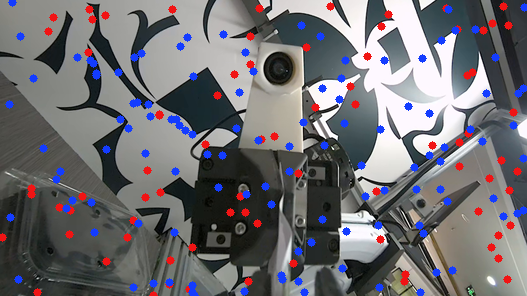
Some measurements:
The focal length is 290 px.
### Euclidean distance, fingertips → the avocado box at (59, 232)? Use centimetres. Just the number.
35.4

